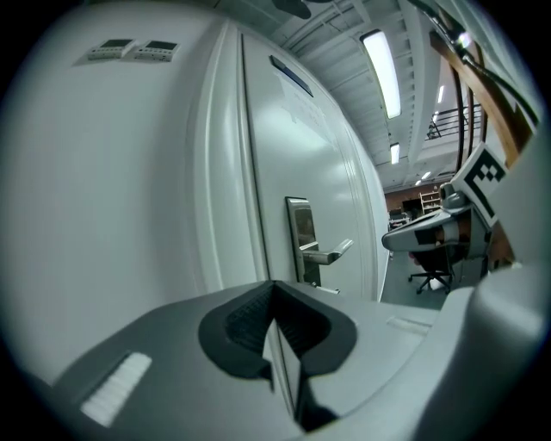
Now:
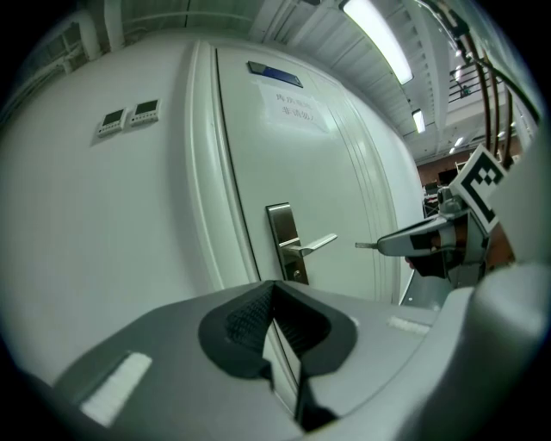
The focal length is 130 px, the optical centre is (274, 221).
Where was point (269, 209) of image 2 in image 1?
[288, 201]
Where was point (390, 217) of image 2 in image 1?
[371, 233]
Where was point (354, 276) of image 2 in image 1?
[350, 287]
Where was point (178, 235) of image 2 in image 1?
[156, 213]
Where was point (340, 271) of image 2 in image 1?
[341, 282]
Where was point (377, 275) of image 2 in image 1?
[363, 286]
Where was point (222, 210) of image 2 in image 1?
[235, 187]
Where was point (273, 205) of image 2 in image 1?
[292, 197]
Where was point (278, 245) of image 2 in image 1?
[297, 248]
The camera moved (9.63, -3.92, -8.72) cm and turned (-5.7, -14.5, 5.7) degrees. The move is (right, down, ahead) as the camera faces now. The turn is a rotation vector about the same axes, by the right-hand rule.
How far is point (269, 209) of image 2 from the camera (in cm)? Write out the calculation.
Match in image 1: (288, 201)
Lens distortion: small
Without the rotation = (288, 201) rotated by (5.7, 14.5, -5.7) degrees = (321, 183)
Parallax in x = 321 - 269 = 52 px
Pixels from centre = 321 - 274 = 47 px
Depth = (focal length * move right - pixels from centre * move ahead) / parallax = (130 * 9.63 - 47 * (-8.72)) / 52 = (1251.9 - (-409.84)) / 52 = 1661.74 / 52 = 32.0 cm
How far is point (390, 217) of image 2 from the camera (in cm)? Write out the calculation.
Match in image 1: (371, 233)
Lens distortion: too large to triangulate
Estimated depth: about 67.1 cm
